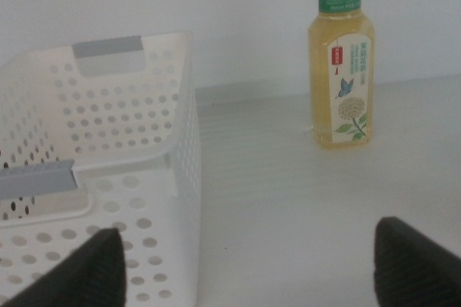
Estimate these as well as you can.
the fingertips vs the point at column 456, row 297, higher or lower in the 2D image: Higher.
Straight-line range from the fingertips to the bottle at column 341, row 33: 34.9 cm.
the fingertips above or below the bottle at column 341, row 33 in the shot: Below.
